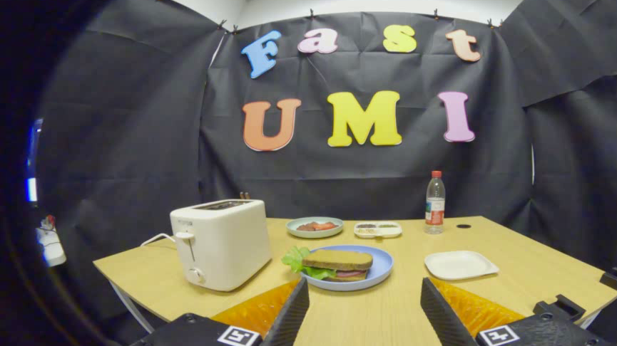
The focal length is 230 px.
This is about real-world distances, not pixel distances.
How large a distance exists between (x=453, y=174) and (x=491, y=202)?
10.90 inches

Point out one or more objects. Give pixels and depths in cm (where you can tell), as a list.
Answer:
- plate (381, 268)
- sandwich (339, 264): 38.9 cm

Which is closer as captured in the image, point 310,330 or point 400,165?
point 310,330

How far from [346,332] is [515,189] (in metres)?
1.139

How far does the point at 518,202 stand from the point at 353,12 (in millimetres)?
1605

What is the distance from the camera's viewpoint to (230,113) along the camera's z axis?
3.986 ft

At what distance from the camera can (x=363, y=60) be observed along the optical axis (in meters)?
1.072

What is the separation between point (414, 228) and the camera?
2.418ft

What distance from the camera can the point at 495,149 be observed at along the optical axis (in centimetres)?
85.1

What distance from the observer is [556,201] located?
1.788 feet

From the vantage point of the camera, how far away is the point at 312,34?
113.3cm

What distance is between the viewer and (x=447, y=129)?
94.0cm

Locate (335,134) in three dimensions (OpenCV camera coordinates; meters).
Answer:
(0.128, -0.220, 1.115)

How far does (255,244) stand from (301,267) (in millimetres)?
117

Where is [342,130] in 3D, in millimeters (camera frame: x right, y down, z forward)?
(161, -240, 1107)

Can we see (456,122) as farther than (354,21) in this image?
No

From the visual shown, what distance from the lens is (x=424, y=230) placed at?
26.50 inches

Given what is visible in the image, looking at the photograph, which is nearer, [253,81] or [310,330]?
[310,330]
